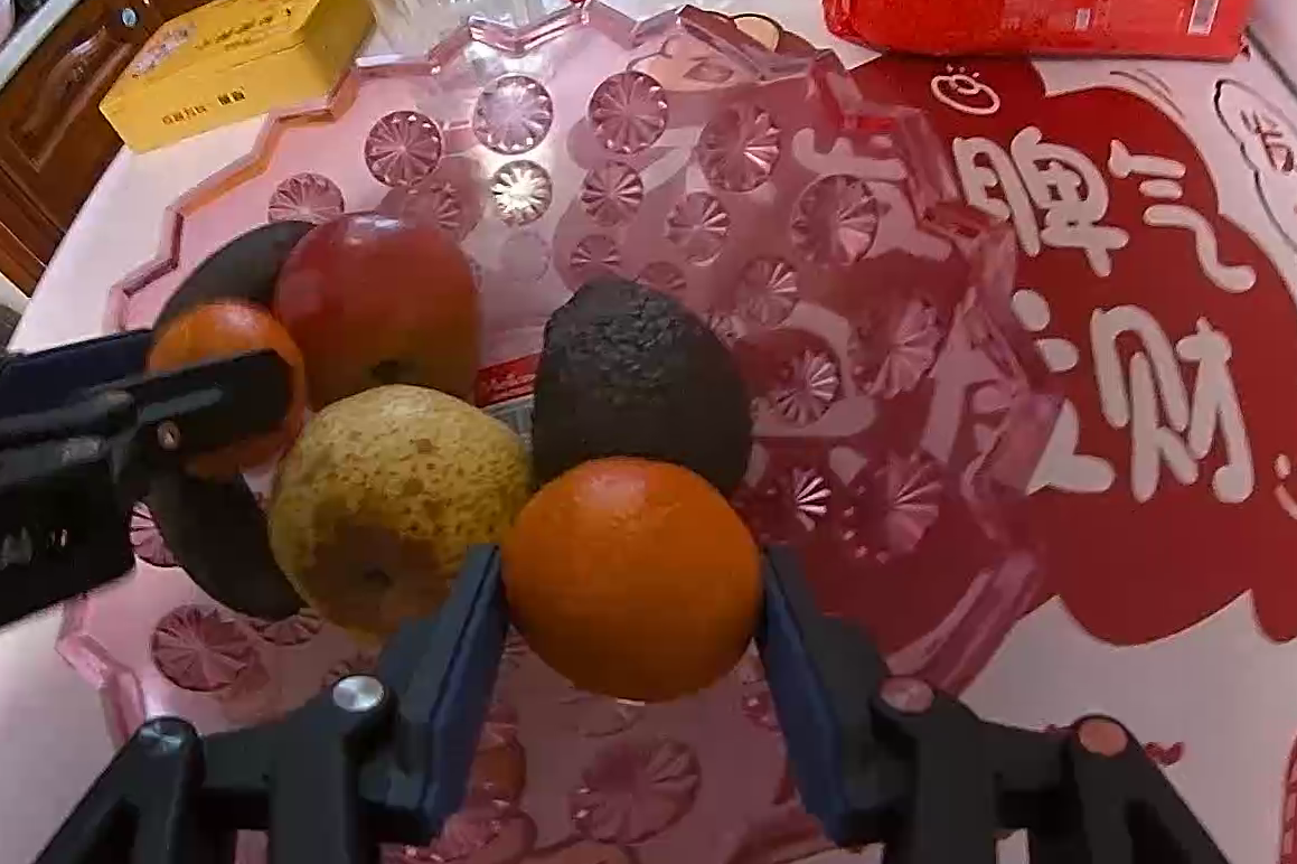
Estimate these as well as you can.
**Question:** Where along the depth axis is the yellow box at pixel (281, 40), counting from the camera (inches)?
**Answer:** around 12.0 inches

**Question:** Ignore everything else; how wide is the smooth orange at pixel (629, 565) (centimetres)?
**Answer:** around 4.3 centimetres

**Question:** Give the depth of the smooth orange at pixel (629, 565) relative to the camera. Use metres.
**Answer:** around 0.103 metres

